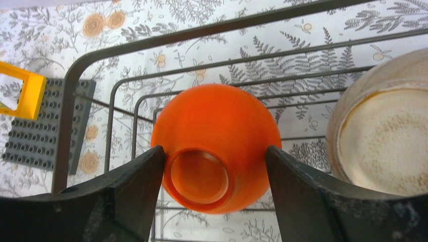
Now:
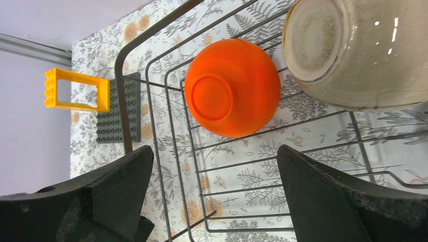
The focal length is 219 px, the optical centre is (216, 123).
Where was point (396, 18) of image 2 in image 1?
out of view
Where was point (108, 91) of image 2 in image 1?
[40, 92]
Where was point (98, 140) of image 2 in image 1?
[5, 156]
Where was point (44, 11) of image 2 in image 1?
out of view
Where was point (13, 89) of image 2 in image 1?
out of view
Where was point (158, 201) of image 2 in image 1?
out of view
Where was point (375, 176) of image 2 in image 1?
out of view
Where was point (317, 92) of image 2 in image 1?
hidden
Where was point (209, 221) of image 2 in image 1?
out of view
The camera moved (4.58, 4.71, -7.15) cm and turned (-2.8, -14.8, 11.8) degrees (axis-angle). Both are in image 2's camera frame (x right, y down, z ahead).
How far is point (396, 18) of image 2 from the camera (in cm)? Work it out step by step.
Same point in image 1: out of view, so can't triangulate
Estimated depth ≈ 10.8 cm
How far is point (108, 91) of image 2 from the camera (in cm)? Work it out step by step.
Same point in image 1: (40, 92)
Lens distortion: small
Corrected for the turn = (40, 92) rotated by (2.8, 14.8, -11.8) degrees = (115, 113)
Parallax in y = 113 - 91 = 22 px
Pixels from centre = 113 - 123 = -10 px
Depth = (focal length × move down - pixels from centre × move ahead) / parallax = (219 × 4.71 - (-10) × (-7.15)) / 22 = (1031.49 - 71.5) / 22 = 959.99 / 22 = 43.6 cm
